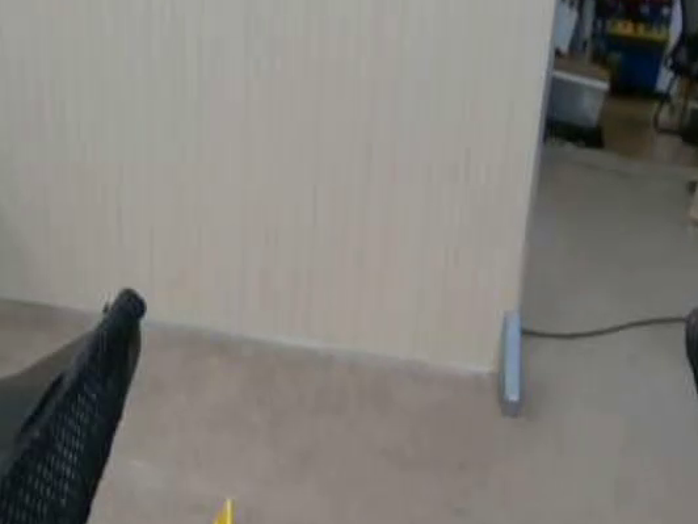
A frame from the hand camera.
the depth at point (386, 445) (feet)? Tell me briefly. Approximately 3.4 ft.
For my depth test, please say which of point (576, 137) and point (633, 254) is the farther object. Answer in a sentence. The more distant is point (576, 137).
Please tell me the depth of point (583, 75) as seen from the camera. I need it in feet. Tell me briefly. Close to 11.9 ft.
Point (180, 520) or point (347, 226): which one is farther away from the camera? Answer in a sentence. Point (347, 226) is the more distant one.
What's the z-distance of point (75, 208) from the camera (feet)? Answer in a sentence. Point (75, 208) sits about 4.2 ft away.
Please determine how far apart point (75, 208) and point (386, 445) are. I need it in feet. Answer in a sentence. I get 2.3 ft.
